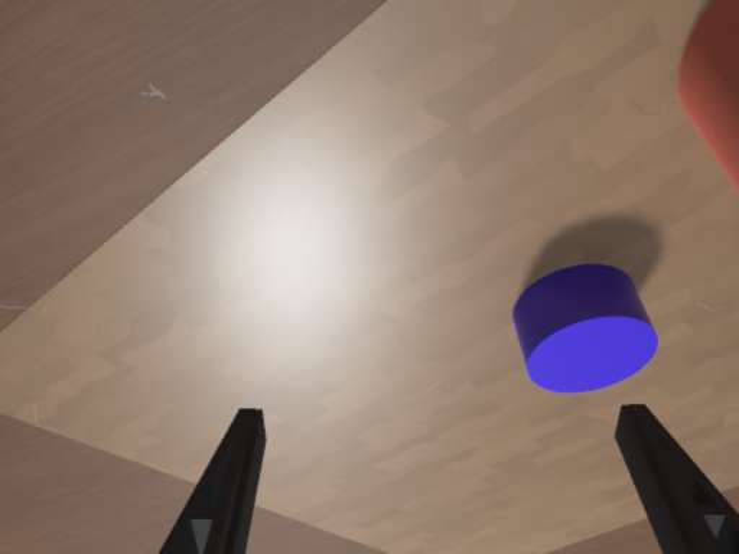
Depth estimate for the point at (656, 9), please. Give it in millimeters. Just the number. 155
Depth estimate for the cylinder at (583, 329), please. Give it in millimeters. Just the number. 207
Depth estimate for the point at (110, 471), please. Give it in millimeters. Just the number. 292
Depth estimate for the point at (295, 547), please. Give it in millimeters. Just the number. 371
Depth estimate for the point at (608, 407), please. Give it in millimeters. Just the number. 286
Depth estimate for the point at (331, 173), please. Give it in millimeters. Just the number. 182
